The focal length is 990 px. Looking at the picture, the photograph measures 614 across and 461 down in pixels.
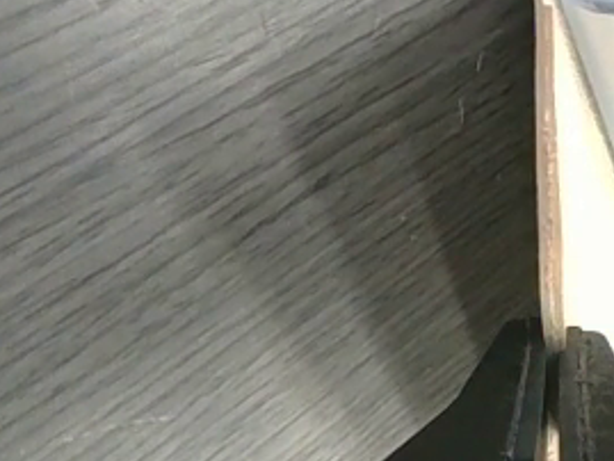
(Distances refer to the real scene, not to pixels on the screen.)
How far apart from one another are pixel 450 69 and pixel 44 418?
0.272 feet

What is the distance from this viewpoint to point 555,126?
0.558ft

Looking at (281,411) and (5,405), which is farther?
(281,411)

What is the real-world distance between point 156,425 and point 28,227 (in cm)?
3.9

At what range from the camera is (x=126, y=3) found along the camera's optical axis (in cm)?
13.7

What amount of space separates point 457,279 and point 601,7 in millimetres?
58

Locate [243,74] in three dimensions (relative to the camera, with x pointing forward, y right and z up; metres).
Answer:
(0.149, -0.008, 0.023)

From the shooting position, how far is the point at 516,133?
0.602 ft

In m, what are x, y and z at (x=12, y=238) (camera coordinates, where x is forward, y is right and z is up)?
(0.140, -0.036, -0.001)

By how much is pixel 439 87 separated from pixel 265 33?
0.116 feet

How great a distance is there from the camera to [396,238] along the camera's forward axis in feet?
0.576

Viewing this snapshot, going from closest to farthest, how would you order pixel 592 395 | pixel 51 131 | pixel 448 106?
pixel 592 395 < pixel 51 131 < pixel 448 106

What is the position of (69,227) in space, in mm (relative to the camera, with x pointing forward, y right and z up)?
(143, -30, 1)

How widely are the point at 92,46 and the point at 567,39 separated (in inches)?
3.21

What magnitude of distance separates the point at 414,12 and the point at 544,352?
0.064m

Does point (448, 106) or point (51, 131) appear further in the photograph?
point (448, 106)

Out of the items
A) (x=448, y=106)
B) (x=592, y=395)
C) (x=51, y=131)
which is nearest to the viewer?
(x=592, y=395)

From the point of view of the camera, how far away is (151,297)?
15.4cm

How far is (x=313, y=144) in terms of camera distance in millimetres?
160

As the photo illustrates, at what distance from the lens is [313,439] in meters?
0.181

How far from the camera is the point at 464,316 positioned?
192 millimetres

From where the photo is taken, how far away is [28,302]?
0.144 meters

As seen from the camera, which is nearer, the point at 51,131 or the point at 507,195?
the point at 51,131
